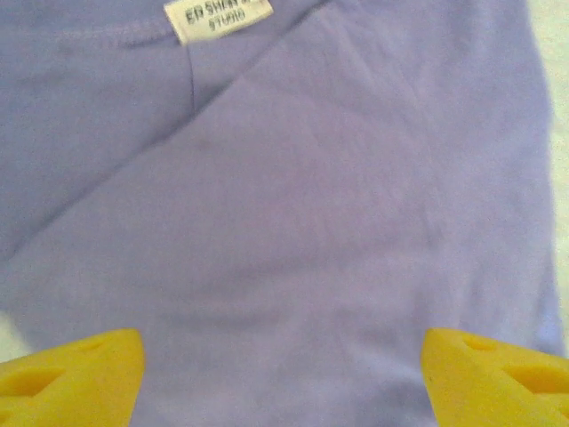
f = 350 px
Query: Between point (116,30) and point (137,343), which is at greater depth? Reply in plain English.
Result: Of the pair point (116,30) and point (137,343), the one farther out is point (116,30).
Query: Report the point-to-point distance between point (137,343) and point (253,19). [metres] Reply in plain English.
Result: The straight-line distance between point (137,343) and point (253,19) is 0.126 m.
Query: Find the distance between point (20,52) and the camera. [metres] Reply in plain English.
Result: The depth at point (20,52) is 0.117 m.
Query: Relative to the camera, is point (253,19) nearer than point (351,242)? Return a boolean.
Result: True
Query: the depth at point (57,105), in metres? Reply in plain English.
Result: The depth of point (57,105) is 0.123 m.
